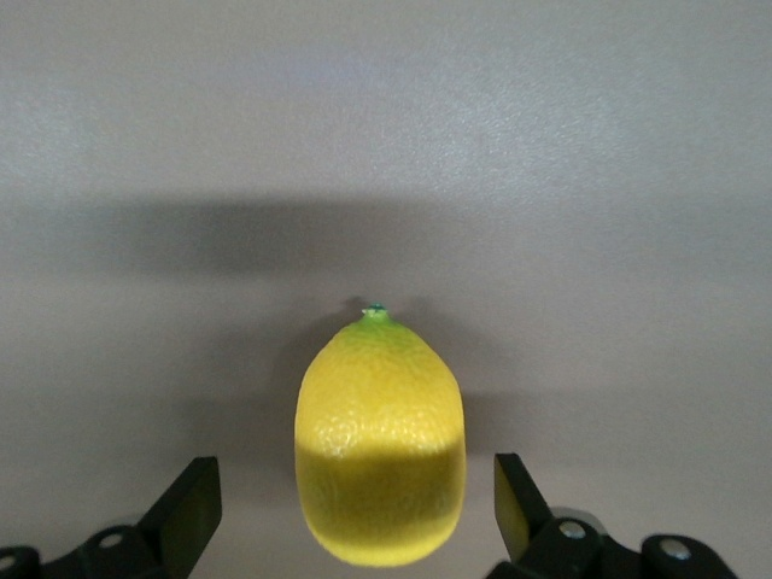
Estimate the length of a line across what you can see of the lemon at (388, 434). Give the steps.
Physical span ≈ 5.5 cm
Opposite edges: (294, 438), (463, 432)
Span in pixels = √((463 − 294)² + (438 − 432)²) = 169 px
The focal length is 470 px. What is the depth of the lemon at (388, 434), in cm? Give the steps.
Distance from the camera = focal length × physical span / span in pixels = 470 × 5.5 / 169 = 15.3 cm
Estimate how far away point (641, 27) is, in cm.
16.0
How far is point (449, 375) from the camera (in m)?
0.16
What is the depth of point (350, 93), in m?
0.17
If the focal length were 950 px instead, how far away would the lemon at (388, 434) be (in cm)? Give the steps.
Distance from the camera = focal length × physical span / span in pixels = 950 × 5.5 / 169 = 30.9 cm
